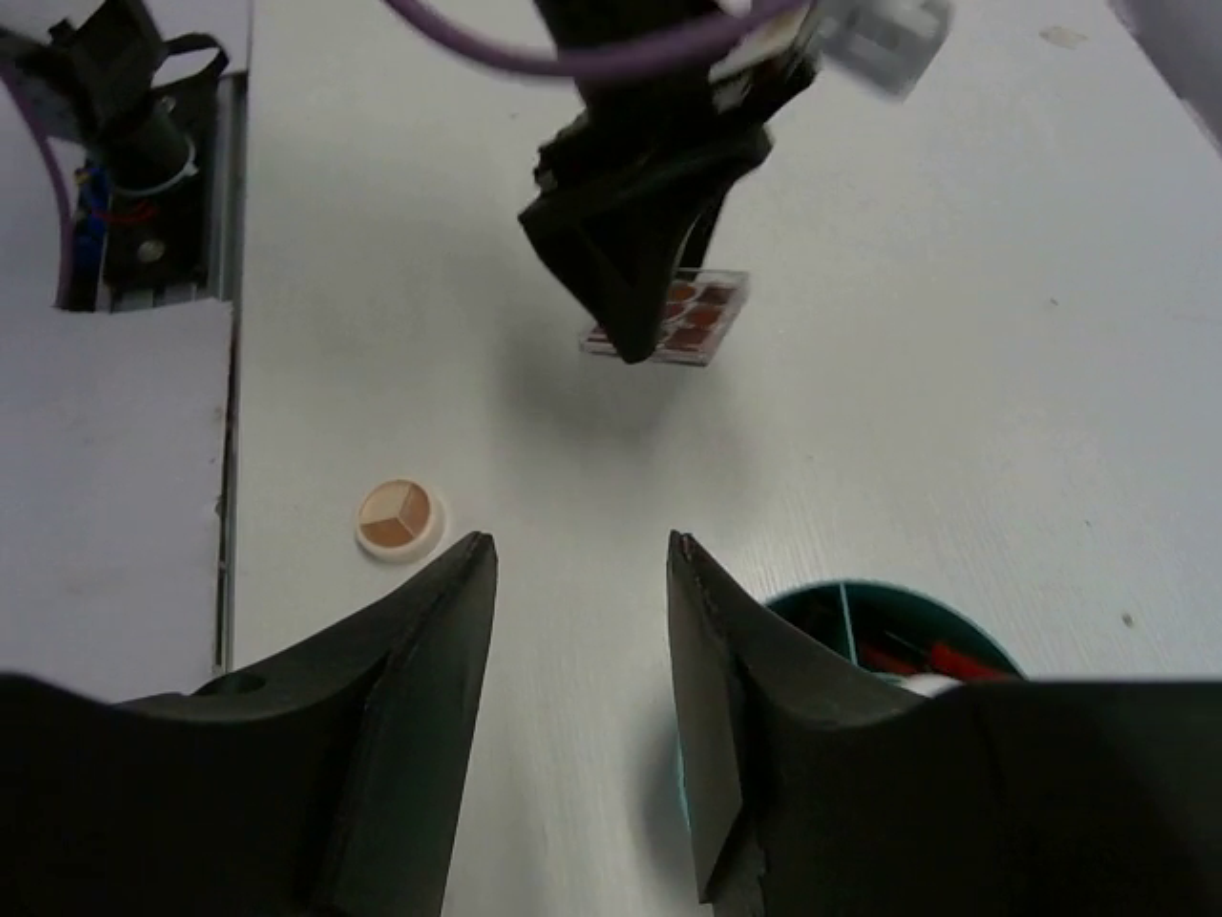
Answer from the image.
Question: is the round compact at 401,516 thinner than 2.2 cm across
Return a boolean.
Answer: false

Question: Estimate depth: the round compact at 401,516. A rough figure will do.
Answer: 0.42 m

